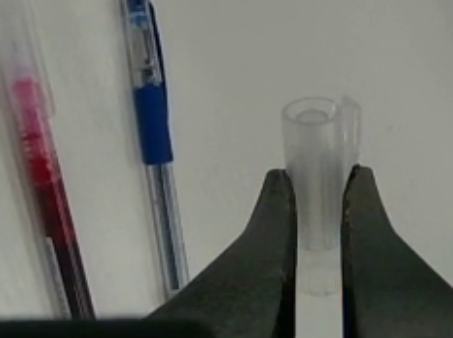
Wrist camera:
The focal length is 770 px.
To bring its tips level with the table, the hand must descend 14.3cm.
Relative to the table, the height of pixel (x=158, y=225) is 0.0cm.
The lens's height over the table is 25.0cm.
